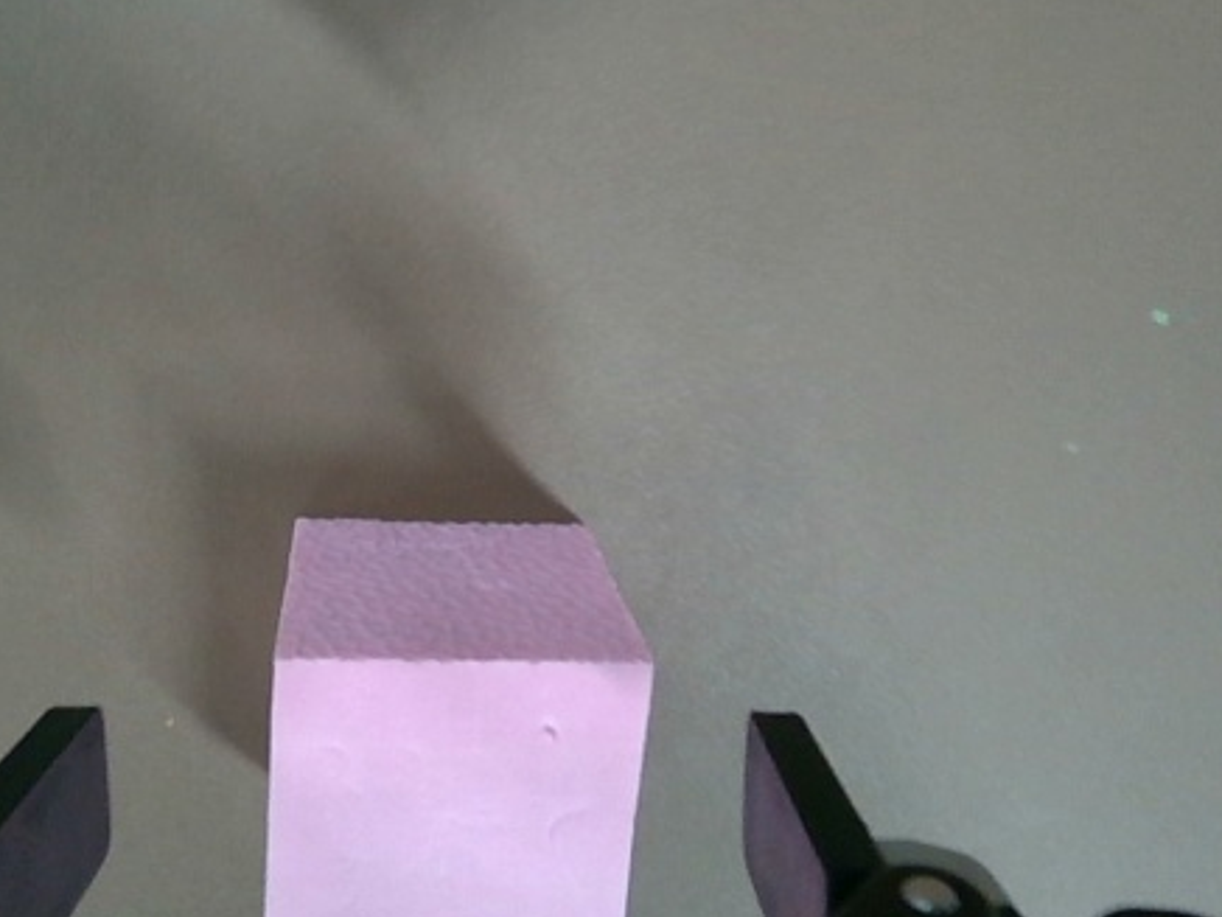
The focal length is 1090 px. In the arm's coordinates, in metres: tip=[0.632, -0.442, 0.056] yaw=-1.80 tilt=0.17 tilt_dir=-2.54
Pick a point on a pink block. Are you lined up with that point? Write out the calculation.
Pink block: pixel (463, 666)
Going straight down, the gripper lands at: (424, 764)
Gap right in the image: about 0.007 m
Gap up in the image: about 0.016 m
Image right, in the arm's axes = (cos(yaw), sin(yaw)) = (cos(-1.80), sin(-1.80)) = (-0.227, -0.974)
Image up, in the arm's axes = (-sin(yaw), cos(yaw)) = (0.974, -0.227)
Move = gap right * image right + gap up * image up = 0.007 * (-0.227, -0.974) + 0.016 * (0.974, -0.227) = (0.014, -0.010) m
Target = tip + move = (0.632, -0.442) + (0.014, -0.010) = (0.646, -0.452) m
Distance to move = sqrt(0.014^2 + (-0.010)^2) = 0.017 m
Lined up (within 0.02 m)? 0.017 < 0.02, so yes
